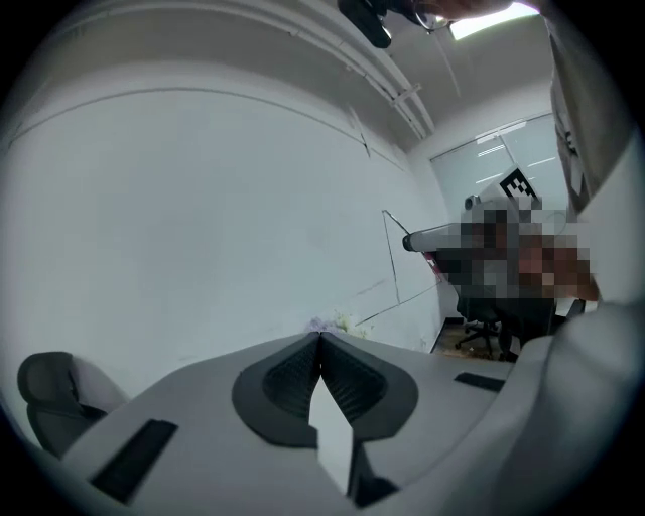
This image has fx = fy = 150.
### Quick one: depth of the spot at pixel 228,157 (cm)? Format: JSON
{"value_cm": 43.4}

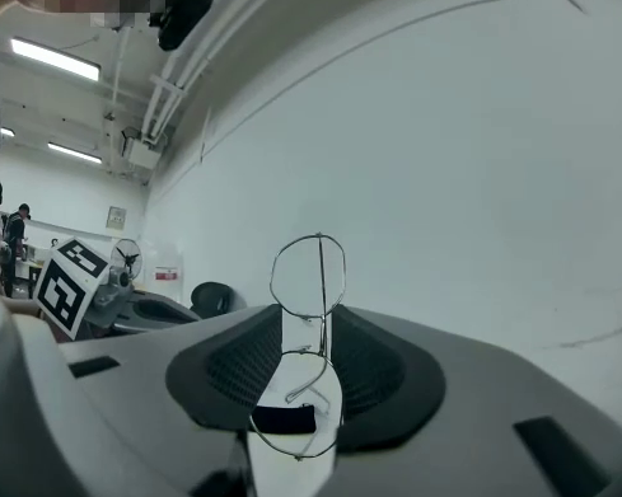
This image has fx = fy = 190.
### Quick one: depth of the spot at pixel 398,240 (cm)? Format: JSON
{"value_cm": 45.9}

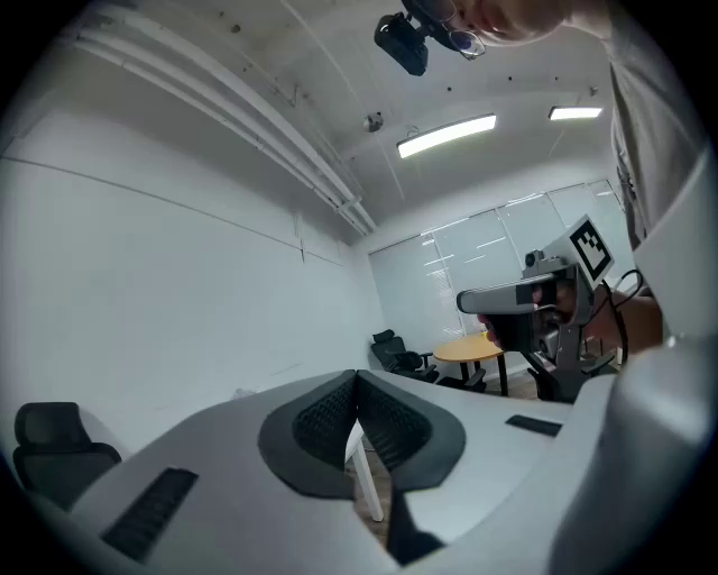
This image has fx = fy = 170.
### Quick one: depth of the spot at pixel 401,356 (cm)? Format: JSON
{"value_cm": 114.1}

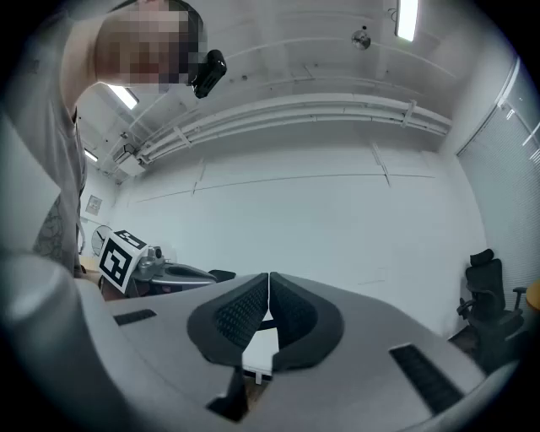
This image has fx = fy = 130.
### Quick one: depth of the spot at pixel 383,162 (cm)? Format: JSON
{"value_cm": 112.8}

